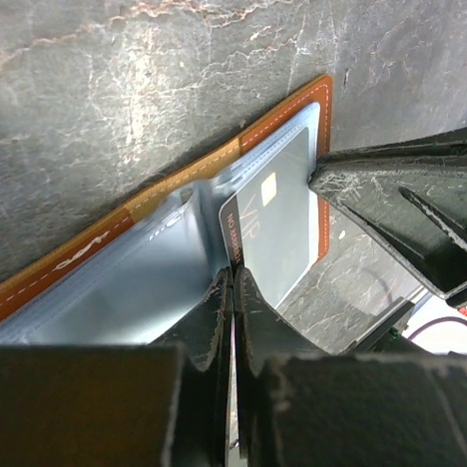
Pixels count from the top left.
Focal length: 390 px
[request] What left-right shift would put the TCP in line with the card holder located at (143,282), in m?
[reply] Left 0.028m
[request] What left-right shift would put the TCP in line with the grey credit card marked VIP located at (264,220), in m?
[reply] Right 0.013m
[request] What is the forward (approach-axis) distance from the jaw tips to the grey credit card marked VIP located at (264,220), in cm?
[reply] 2.2cm
